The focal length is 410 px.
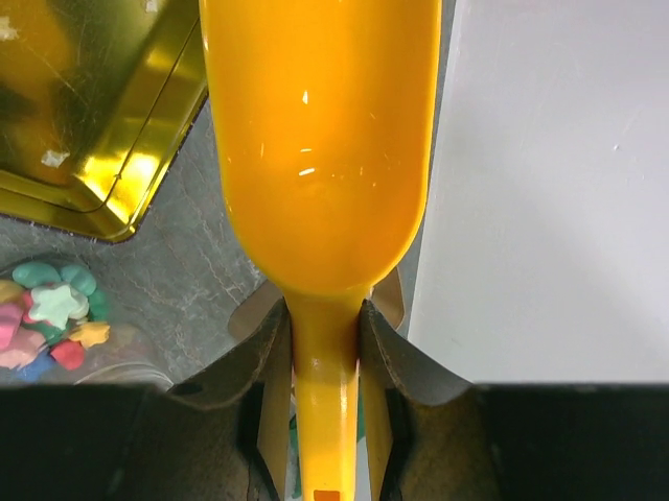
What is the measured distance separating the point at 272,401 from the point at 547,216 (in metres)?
0.50

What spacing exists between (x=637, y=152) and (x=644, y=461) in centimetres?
48.2

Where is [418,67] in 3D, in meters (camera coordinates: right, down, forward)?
(0.020, -0.044, 0.096)

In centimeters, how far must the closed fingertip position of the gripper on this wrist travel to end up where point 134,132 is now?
18.5

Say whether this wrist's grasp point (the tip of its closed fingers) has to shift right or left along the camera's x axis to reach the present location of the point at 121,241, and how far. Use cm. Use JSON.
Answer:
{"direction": "left", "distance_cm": 11.4}

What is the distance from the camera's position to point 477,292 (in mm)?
614

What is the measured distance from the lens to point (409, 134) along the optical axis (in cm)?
10.5

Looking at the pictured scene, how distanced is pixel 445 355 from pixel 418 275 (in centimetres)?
16.2

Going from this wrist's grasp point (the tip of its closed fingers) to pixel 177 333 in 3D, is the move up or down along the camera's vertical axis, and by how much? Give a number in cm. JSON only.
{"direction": "down", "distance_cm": 5.0}

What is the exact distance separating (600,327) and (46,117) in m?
0.59

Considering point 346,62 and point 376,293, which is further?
point 376,293

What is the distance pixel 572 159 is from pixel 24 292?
50.5cm

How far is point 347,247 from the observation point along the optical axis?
0.12 m

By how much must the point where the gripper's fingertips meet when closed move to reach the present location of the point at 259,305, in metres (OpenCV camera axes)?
(-0.067, 0.030, 0.239)

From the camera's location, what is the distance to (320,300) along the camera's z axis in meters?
0.12

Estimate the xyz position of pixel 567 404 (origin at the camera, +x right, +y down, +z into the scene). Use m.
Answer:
(0.019, 0.013, 0.033)

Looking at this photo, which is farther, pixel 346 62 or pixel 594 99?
pixel 594 99

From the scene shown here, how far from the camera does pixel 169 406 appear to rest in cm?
3.7

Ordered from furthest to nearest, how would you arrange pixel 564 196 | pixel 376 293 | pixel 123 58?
pixel 376 293 > pixel 564 196 > pixel 123 58

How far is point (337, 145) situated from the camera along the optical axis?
10.6cm

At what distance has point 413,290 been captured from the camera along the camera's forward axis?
68.8 cm

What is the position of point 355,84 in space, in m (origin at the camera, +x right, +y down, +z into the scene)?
(0.006, -0.041, 0.100)

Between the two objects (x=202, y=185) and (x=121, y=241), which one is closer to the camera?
(x=121, y=241)

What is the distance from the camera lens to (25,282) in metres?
0.23

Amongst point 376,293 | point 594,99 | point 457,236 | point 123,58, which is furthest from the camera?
point 457,236

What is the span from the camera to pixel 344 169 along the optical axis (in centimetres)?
10.8

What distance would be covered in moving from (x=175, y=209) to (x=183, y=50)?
109mm
